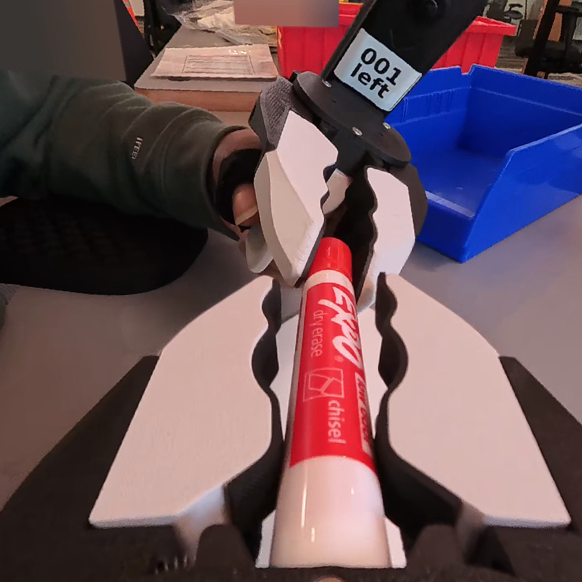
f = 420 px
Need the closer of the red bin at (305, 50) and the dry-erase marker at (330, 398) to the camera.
the dry-erase marker
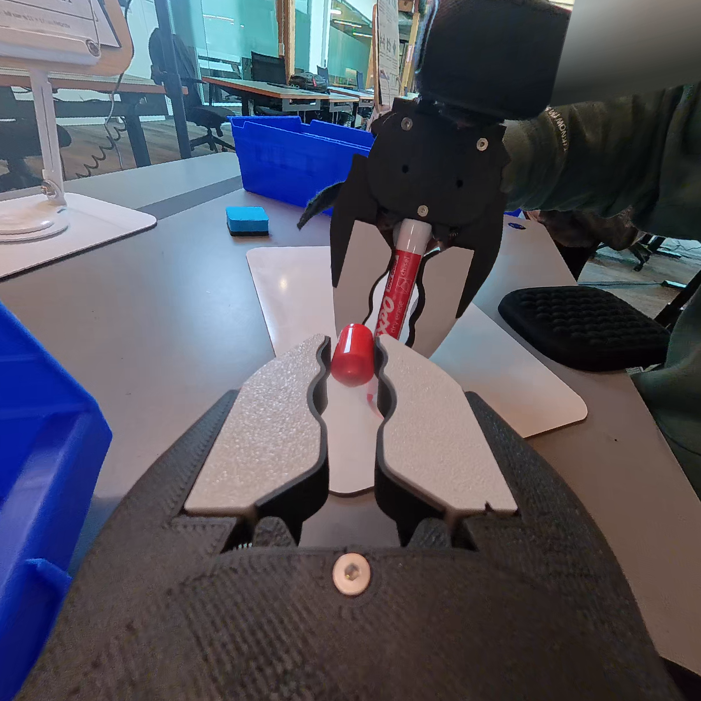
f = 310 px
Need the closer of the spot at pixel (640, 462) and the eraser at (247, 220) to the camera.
the spot at pixel (640, 462)
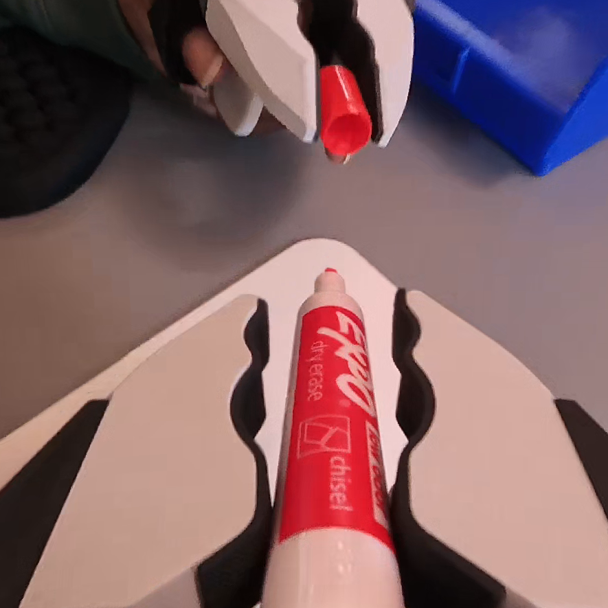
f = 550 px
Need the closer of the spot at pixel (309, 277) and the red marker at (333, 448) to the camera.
the red marker at (333, 448)
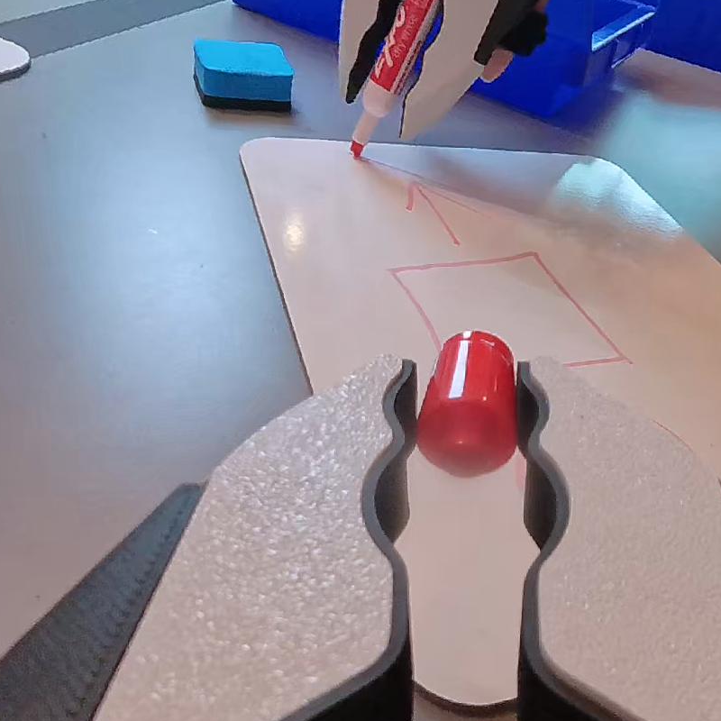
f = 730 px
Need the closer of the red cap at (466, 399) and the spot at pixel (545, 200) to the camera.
the red cap at (466, 399)
